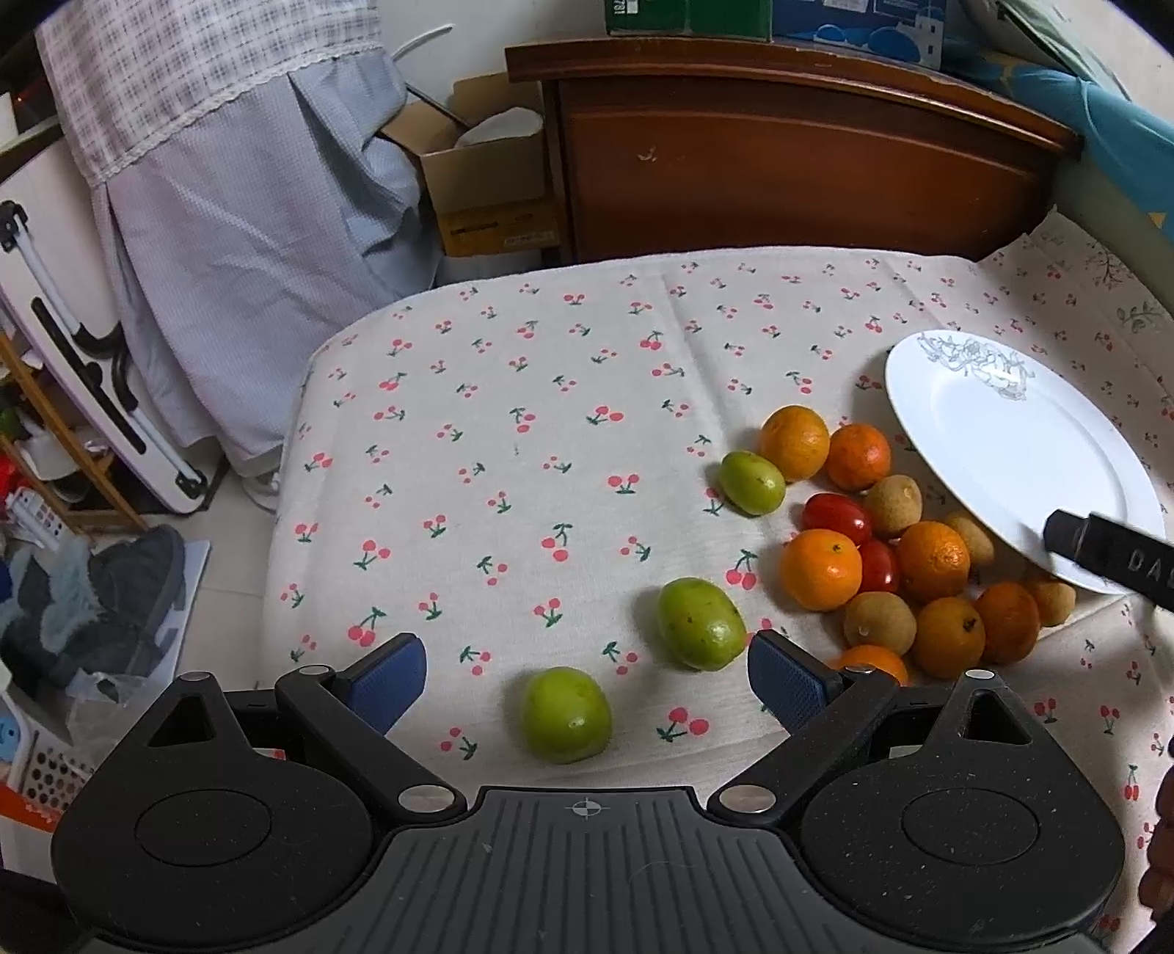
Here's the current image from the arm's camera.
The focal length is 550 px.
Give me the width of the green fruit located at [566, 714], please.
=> Approximately 2.9 centimetres.
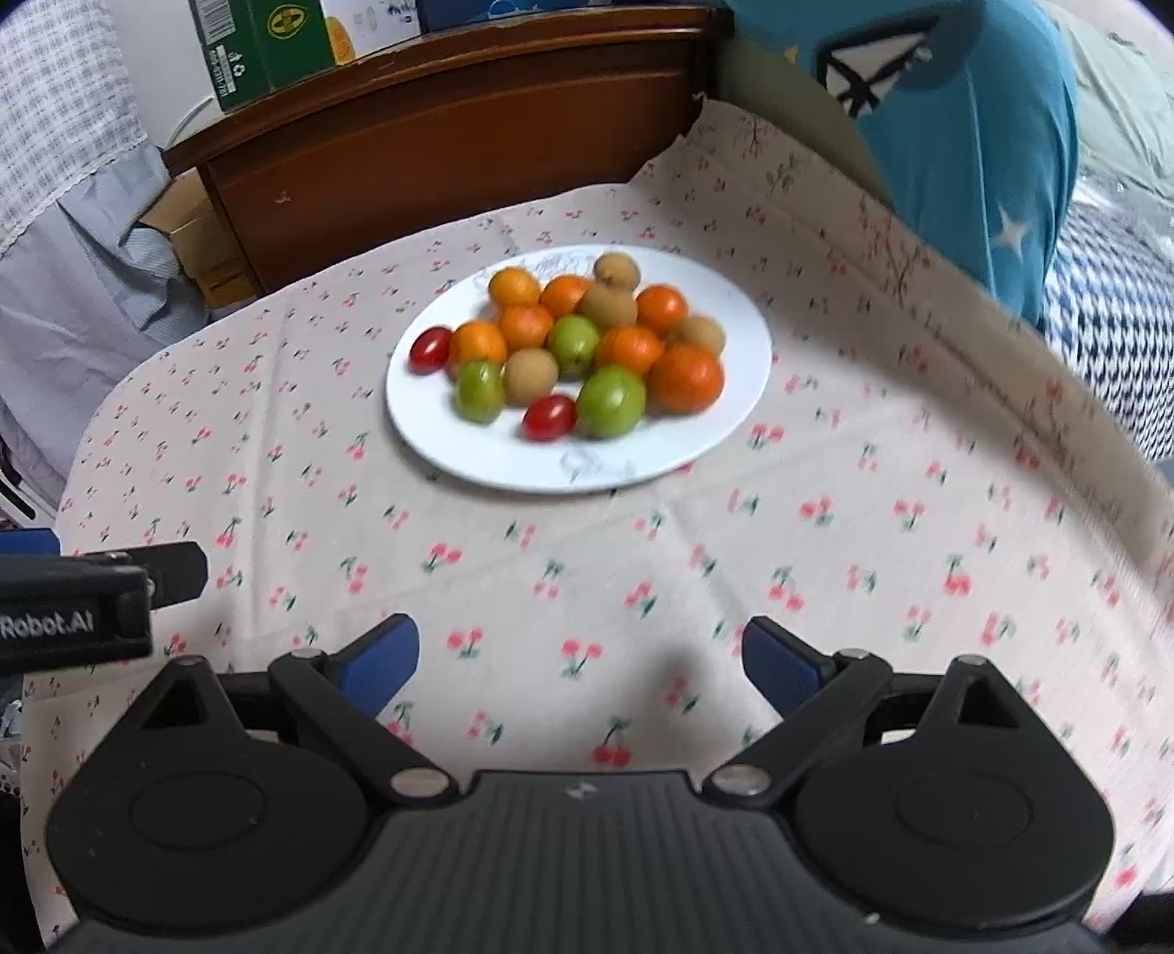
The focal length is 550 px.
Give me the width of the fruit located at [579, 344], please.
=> Approximately 2.6 centimetres.
